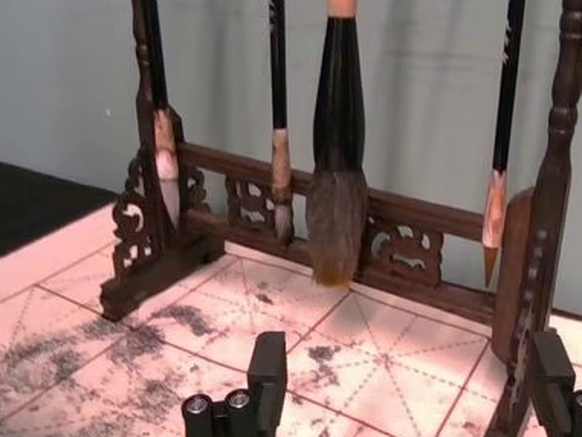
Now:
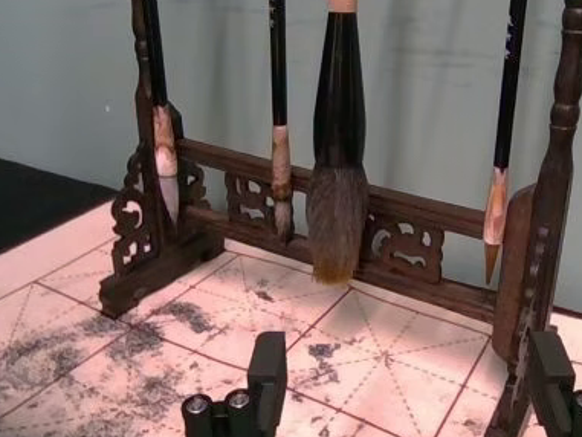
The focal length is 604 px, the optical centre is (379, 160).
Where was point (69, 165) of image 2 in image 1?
[70, 169]
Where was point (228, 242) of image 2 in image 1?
[228, 245]
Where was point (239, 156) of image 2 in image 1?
[239, 160]
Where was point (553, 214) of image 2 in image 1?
[552, 217]
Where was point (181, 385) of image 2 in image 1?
[181, 388]
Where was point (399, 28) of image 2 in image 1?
[398, 31]
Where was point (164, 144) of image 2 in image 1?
[164, 148]
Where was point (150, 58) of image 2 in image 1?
[151, 62]
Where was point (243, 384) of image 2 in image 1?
[243, 385]
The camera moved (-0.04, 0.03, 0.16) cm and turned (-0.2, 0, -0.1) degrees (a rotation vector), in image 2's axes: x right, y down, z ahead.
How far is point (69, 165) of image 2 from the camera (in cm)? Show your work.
Same point in image 1: (70, 169)
Lens distortion: small
With the camera's turn undone = (70, 169) rotated by (0.2, 0, 0.1) degrees = (70, 166)
Disparity in x = 70 - 69 = 1 px, too small to triangulate
Depth by eye ~ 59.1 cm
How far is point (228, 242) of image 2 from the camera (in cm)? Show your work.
Same point in image 1: (228, 245)
Lens distortion: small
With the camera's turn undone = (228, 245) rotated by (0.2, 0, 0.1) degrees = (228, 243)
Disparity in y = 243 - 242 = 1 px, too small to triangulate
Depth by eye ~ 47.0 cm
